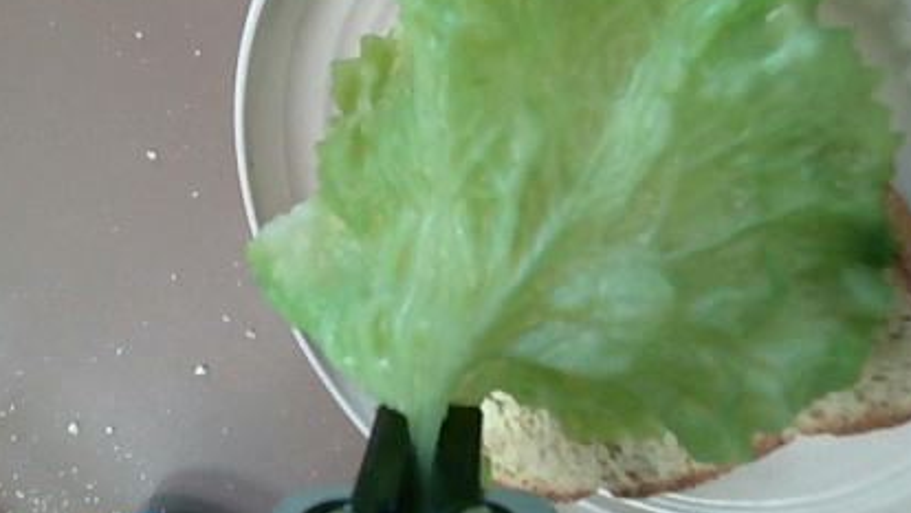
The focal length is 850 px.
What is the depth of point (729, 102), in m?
0.14
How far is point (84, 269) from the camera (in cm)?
34.6
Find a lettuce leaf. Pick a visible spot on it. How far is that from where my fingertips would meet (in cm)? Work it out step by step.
Where the fingertips would meet: pixel (433, 459), depth ≈ 16.4 cm
Lettuce leaf: pixel (597, 203), depth ≈ 13.8 cm
Forward = object depth - fingertip depth = 13.8 - 16.4 = -2.6 cm
Right of the fingertips ≈ 2.8 cm
Down from the fingertips ≈ -5.1 cm
Distance = √(forward² + right² + down²) = √((-2.6)² + 2.8² + (-5.1)²) = 6.4 cm
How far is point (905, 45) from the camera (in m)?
0.15
